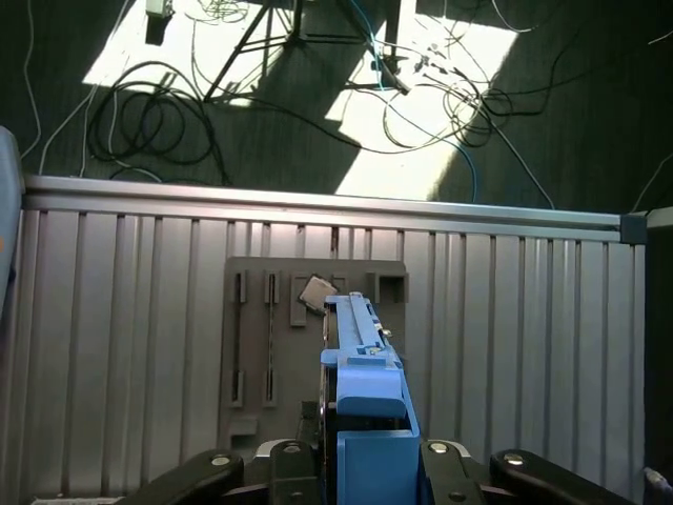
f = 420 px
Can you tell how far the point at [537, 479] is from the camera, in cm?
Around 10.1 centimetres.

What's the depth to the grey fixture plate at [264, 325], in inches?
Around 18.3 inches.

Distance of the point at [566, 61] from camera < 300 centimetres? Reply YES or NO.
YES.

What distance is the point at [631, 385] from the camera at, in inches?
Around 21.2 inches.

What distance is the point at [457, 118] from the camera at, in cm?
Around 141.8 centimetres.

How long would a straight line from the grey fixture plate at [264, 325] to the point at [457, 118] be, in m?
Around 1.209 metres.

